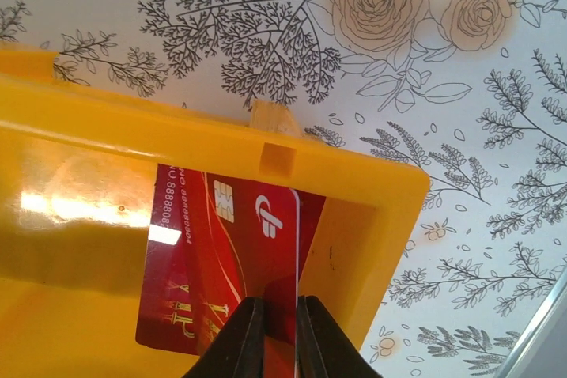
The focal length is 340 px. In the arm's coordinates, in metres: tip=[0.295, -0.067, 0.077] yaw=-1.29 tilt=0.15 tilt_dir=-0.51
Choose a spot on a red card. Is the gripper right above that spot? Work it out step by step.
Red card: pixel (218, 261)
Going straight down, the gripper lands at: (285, 313)
Gap right in the picture ~ -0.020 m
Gap up in the picture ~ 0.007 m
Picture right, in the arm's axes = (cos(yaw), sin(yaw)) = (cos(-1.29), sin(-1.29)) = (0.277, -0.961)
Picture up, in the arm's axes = (-sin(yaw), cos(yaw)) = (0.961, 0.277)
Move = gap right * picture right + gap up * picture up = -0.020 * (0.277, -0.961) + 0.007 * (0.961, 0.277) = (0.001, 0.021) m
Goal = tip + move = (0.295, -0.067) + (0.001, 0.021) = (0.296, -0.046) m
Length of the move = sqrt(0.001**2 + 0.021**2) = 0.021 m
Lined up (within 0.02 m)? 0.021 >= 0.02, so no
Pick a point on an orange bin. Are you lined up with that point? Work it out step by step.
Orange bin: pixel (60, 111)
Going straight down, the gripper lands at: (285, 313)
Gap right in the picture ~ -0.045 m
Gap up in the picture ~ 0.058 m
Picture right, in the arm's axes = (cos(yaw), sin(yaw)) = (cos(-1.29), sin(-1.29)) = (0.277, -0.961)
Picture up, in the arm's axes = (-sin(yaw), cos(yaw)) = (0.961, 0.277)
Move = gap right * picture right + gap up * picture up = -0.045 * (0.277, -0.961) + 0.058 * (0.961, 0.277) = (0.043, 0.059) m
Goal = tip + move = (0.295, -0.067) + (0.043, 0.059) = (0.338, -0.008) m
Length of the move = sqrt(0.043**2 + 0.059**2) = 0.073 m
Lined up (within 0.02 m)? 0.073 >= 0.02, so no
